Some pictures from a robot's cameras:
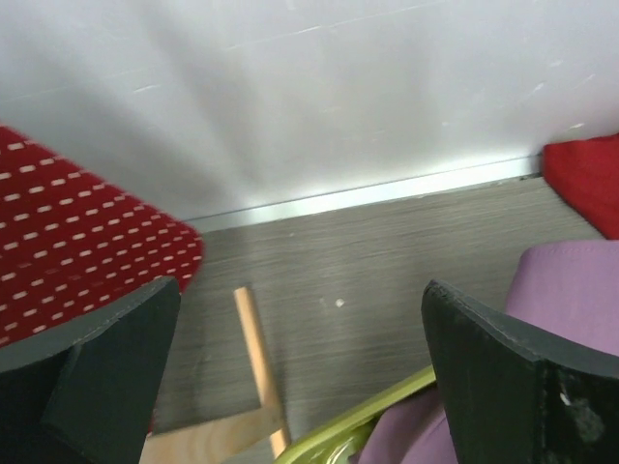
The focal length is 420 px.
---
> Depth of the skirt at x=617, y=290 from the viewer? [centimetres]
The photo places the skirt at x=617, y=290 at a depth of 23.9cm.
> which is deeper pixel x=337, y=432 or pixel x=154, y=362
Of pixel x=337, y=432 and pixel x=154, y=362, the more remote from the camera is pixel x=337, y=432.
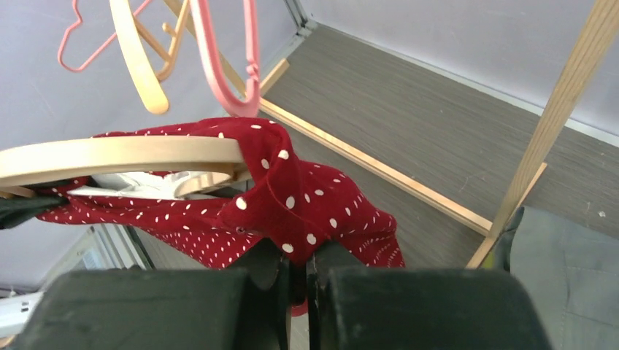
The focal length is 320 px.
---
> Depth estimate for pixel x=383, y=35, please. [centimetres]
By my estimate, pixel x=383, y=35 is 70.8cm from the camera.
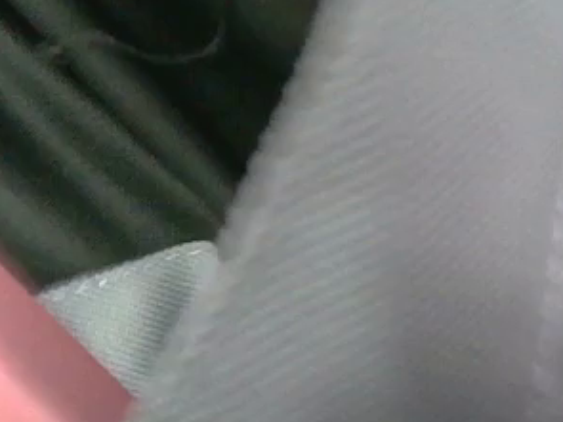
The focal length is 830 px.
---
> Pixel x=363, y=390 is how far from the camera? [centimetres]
The photo places pixel x=363, y=390 at a depth of 7.8cm.
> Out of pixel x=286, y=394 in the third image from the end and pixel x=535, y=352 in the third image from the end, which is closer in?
In the depth comparison of pixel x=286, y=394 in the third image from the end and pixel x=535, y=352 in the third image from the end, the closer one is pixel x=535, y=352 in the third image from the end.
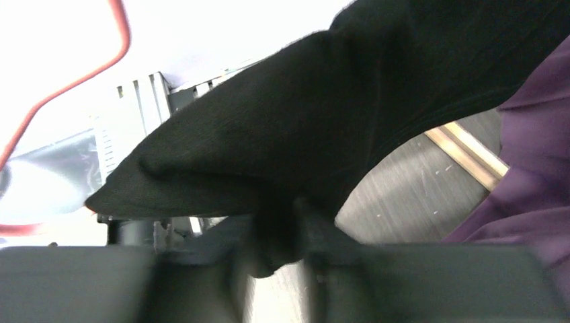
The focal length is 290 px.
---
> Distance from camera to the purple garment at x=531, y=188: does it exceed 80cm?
no
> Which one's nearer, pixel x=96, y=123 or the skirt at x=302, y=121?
Of pixel x=96, y=123 and the skirt at x=302, y=121, nearest the camera position is the skirt at x=302, y=121.
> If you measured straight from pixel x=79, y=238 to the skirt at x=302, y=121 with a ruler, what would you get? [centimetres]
The vector from pixel x=79, y=238 to the skirt at x=302, y=121 has a length of 26.0cm.
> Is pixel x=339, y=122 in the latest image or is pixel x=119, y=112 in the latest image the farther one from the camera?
Of the two, pixel x=339, y=122 in the latest image and pixel x=119, y=112 in the latest image, the farther is pixel x=119, y=112 in the latest image.
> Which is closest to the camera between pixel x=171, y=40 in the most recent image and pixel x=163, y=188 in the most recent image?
Of pixel x=171, y=40 in the most recent image and pixel x=163, y=188 in the most recent image, the one in front from the camera's view is pixel x=163, y=188 in the most recent image.
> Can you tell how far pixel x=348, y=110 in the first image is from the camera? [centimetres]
Relative to the camera, pixel x=348, y=110 in the first image sits at a depth of 36.1cm.
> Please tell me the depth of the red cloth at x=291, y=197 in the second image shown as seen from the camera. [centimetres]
From the lens, the red cloth at x=291, y=197 in the second image shown is about 10.3cm away.
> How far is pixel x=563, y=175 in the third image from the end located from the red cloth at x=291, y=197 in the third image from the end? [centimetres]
The vector from pixel x=563, y=175 in the third image from the end to the red cloth at x=291, y=197 in the third image from the end has a length of 55.1cm.
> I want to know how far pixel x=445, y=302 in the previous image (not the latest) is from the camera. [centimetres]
In camera coordinates, pixel x=445, y=302 in the previous image (not the latest) has a depth of 8.4cm.
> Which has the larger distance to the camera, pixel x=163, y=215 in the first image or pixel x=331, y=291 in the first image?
Seen from the camera, of pixel x=163, y=215 in the first image and pixel x=331, y=291 in the first image the further one is pixel x=331, y=291 in the first image.
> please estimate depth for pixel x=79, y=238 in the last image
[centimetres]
Pixel x=79, y=238 in the last image sits 26.2cm from the camera.
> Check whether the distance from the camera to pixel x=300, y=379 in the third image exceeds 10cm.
no
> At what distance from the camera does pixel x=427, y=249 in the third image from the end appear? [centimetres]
Pixel x=427, y=249 in the third image from the end sits 50.7cm from the camera.
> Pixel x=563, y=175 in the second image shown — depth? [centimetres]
The camera's distance to pixel x=563, y=175 in the second image shown comes out to 48.0cm.
